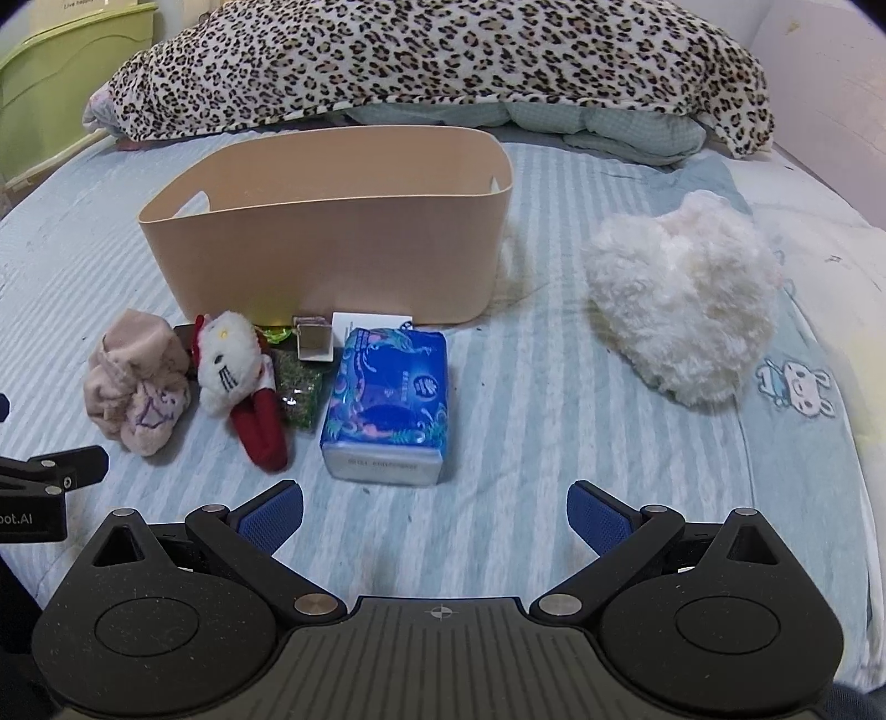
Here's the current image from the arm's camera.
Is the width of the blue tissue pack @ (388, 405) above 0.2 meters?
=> No.
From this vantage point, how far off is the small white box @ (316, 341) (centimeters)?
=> 26.5 centimeters.
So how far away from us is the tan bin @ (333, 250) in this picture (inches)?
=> 10.2 inches.
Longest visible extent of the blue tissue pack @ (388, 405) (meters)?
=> 0.100 meters.
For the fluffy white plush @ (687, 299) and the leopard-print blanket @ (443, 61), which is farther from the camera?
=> The leopard-print blanket.
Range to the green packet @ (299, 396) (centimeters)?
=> 26.4 centimeters.
